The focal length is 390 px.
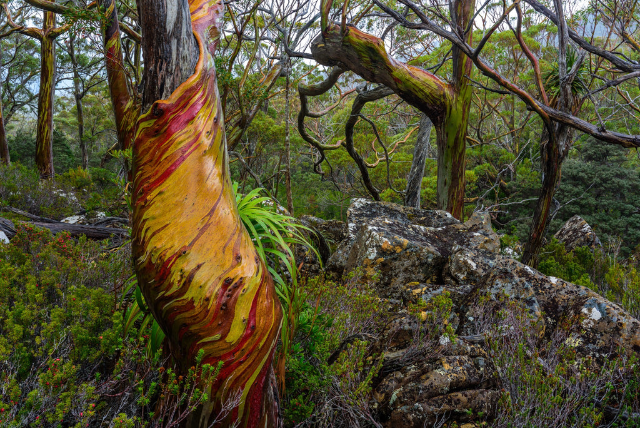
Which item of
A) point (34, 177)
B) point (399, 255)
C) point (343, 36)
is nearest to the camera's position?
point (399, 255)

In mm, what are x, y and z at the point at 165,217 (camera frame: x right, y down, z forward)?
(-585, 13, 1486)

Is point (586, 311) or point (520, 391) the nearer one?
point (520, 391)

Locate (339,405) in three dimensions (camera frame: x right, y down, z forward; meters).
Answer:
(0.11, 1.09, 2.23)

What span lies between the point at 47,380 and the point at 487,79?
53.2ft

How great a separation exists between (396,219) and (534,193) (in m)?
8.42

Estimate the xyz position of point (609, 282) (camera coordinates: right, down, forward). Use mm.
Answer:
(3117, 736, 4230)

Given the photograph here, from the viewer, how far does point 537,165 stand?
528 inches

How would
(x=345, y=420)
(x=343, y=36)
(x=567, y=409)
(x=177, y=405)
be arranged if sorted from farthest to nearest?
(x=343, y=36) > (x=345, y=420) > (x=567, y=409) > (x=177, y=405)

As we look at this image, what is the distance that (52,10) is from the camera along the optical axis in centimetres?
593

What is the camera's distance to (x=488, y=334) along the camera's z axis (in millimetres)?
2371

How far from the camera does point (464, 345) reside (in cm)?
236

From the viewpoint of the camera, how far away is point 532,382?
1923 millimetres

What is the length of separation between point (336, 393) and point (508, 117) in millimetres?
18367

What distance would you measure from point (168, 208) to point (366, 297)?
1642mm

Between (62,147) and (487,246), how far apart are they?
18.6m

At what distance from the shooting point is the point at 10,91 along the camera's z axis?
16922mm

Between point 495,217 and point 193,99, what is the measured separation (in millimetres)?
9434

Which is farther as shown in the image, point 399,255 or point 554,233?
point 554,233

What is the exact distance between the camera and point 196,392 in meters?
1.43

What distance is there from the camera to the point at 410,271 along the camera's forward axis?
3.63m

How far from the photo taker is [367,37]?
15.3 feet
